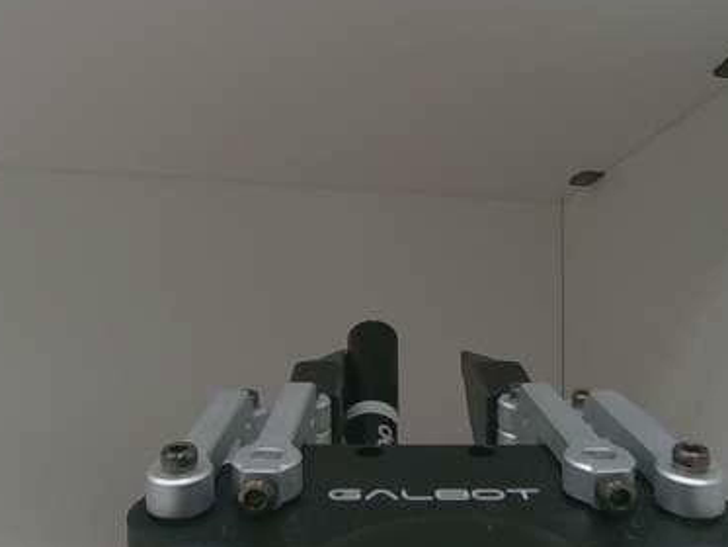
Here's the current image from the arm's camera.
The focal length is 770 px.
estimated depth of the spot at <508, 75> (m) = 0.245
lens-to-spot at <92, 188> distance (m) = 0.392
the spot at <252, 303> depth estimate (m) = 0.392
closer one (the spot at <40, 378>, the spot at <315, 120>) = spot at <315, 120>
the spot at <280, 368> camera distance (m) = 0.389
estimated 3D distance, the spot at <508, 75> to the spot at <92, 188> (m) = 0.239
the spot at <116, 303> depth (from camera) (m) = 0.387
